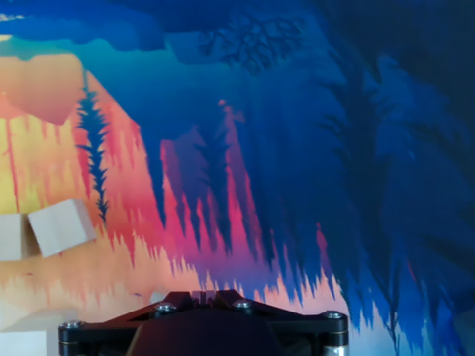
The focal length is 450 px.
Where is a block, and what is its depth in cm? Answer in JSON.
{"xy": [60, 222], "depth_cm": 29.1}
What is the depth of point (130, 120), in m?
0.326
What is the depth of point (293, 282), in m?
0.321
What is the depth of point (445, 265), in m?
0.323
